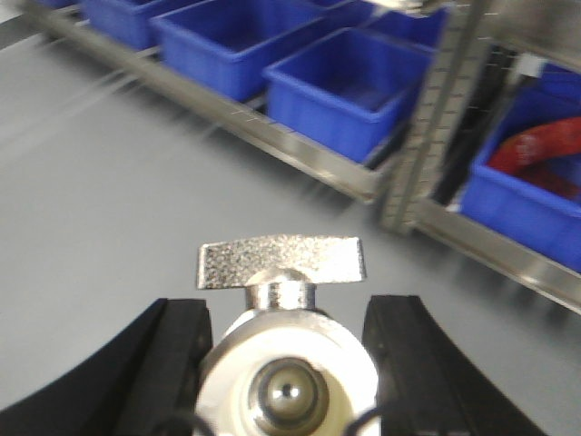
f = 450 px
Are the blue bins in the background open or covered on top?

Open on top

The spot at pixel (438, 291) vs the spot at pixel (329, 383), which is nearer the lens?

the spot at pixel (329, 383)

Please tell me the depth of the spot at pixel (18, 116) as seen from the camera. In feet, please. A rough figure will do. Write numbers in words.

six feet

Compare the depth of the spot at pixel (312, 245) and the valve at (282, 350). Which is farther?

the spot at pixel (312, 245)

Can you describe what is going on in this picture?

Black gripper fingers hold a shiny metal object with a flat bar on top above a grey surface, with blue bins on a metal rack blurred in the background.

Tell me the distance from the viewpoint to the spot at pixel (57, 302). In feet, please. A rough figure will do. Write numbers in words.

four feet

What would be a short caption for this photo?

Gripper holding a shiny metal fitting

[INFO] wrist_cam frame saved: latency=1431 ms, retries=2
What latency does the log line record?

The log line records a latency of 1431 ms.

